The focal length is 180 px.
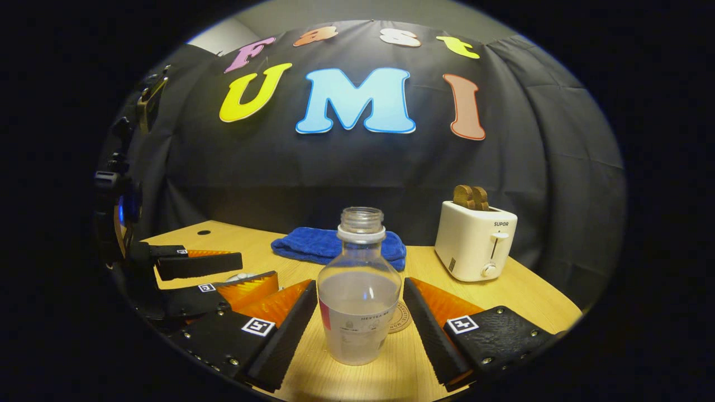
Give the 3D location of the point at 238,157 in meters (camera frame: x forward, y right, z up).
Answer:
(0.556, -0.467, 0.211)

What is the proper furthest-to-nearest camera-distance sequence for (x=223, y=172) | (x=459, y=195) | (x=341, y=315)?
(x=223, y=172) > (x=459, y=195) > (x=341, y=315)

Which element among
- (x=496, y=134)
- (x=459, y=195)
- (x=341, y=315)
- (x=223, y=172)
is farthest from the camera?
(x=223, y=172)

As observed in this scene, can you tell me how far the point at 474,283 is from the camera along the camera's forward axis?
27.8 cm

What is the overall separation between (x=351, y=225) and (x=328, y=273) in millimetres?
41

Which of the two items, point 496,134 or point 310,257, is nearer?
point 310,257

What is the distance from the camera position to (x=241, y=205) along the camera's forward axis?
1.934 ft

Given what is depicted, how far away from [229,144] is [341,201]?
0.531m

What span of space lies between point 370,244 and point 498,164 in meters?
0.630

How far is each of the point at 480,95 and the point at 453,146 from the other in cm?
33.3

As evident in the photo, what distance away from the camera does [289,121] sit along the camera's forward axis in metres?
0.511

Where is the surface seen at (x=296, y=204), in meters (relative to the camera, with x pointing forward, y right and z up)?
(0.562, -0.202, 0.004)

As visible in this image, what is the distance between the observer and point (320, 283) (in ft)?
0.360

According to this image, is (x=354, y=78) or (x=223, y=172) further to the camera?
(x=223, y=172)

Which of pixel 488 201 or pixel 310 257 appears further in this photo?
pixel 488 201

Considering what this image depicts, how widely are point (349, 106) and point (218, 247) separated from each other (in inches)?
25.34

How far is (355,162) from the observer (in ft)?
1.678

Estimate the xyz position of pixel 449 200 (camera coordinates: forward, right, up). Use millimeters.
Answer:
(499, 283, 17)

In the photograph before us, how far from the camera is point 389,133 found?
0.489 meters

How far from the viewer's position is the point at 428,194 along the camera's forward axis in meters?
0.504

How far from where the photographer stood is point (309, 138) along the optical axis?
512 mm

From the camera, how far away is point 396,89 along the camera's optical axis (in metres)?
0.471

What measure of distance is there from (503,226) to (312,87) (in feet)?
2.343
